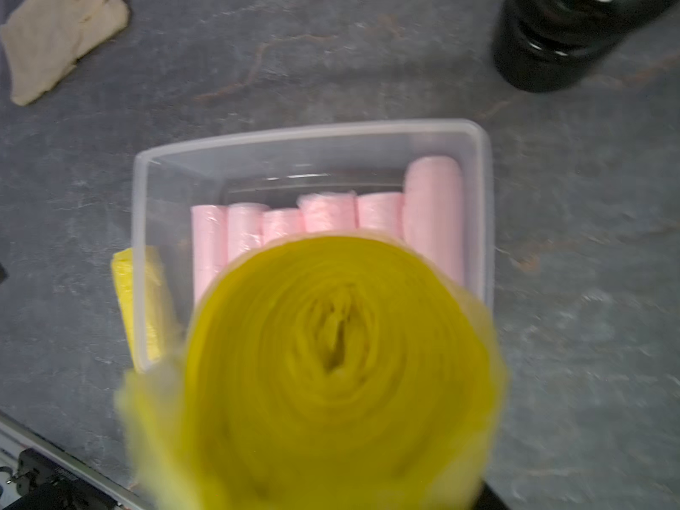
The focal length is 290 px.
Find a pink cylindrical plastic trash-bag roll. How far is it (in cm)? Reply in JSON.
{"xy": [329, 209], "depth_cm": 25.1}
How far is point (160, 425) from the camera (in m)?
0.063
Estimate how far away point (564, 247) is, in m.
0.246
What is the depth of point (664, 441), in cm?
23.0
